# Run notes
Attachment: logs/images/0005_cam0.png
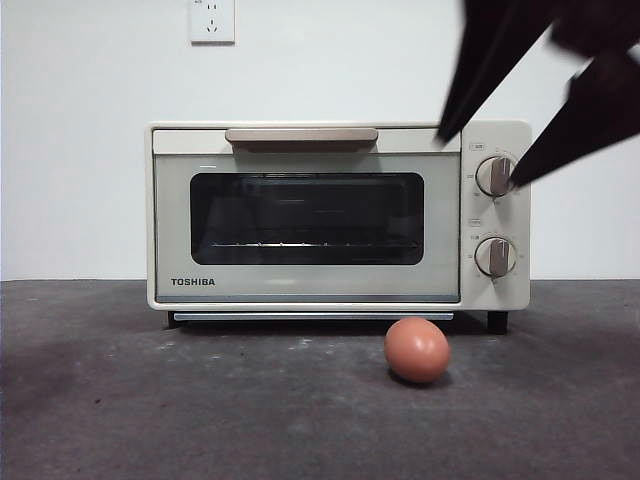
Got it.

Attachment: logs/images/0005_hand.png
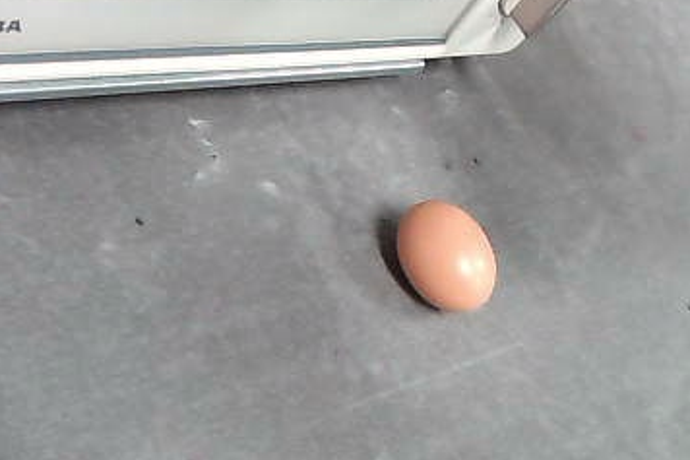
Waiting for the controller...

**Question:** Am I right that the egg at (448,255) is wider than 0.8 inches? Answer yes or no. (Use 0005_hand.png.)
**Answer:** yes

